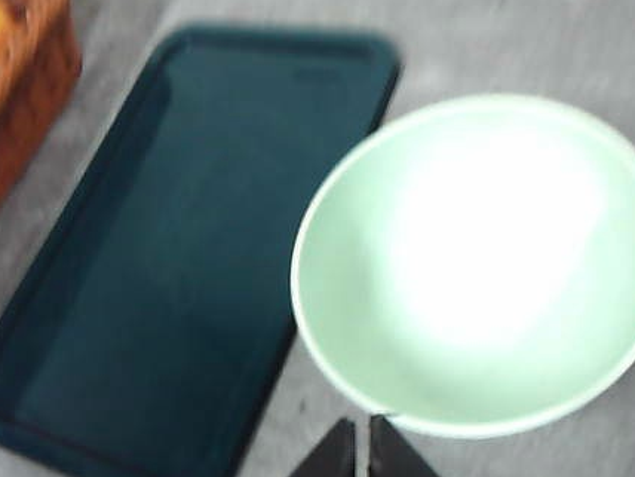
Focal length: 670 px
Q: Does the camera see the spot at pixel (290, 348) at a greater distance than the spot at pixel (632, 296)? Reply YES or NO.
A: YES
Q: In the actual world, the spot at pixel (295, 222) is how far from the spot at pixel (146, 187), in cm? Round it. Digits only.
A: 10
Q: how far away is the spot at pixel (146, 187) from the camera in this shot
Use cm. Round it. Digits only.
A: 38
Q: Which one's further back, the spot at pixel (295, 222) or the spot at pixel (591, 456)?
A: spot at pixel (295, 222)
